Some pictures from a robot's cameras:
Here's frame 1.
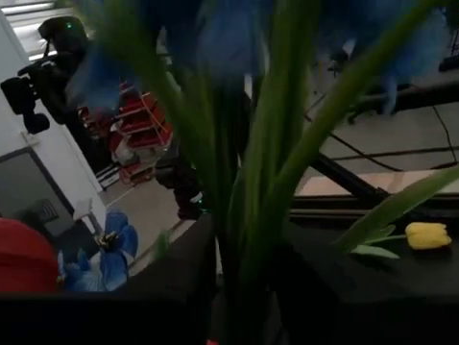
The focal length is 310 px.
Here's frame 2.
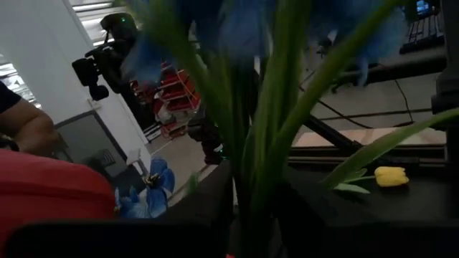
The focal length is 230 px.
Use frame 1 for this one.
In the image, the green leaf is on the right.
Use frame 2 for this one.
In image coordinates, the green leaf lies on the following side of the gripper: right.
